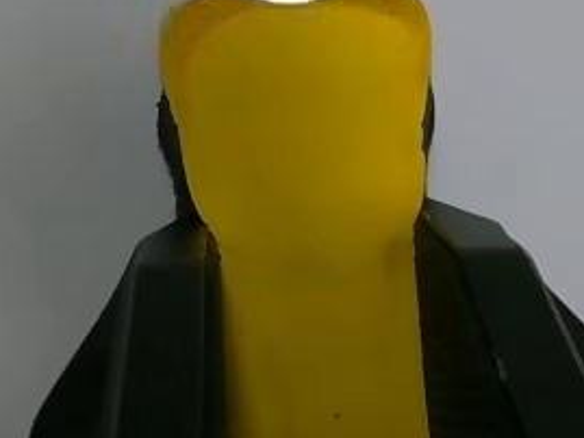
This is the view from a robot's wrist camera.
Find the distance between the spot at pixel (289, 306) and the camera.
8.9 centimeters.
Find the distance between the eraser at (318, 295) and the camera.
8.9 centimeters.
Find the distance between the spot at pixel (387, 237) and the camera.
9.1 centimeters.
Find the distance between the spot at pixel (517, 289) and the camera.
7.7 centimeters.
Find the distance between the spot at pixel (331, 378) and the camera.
8.9 centimeters.
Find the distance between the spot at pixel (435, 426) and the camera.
8.8 centimeters.
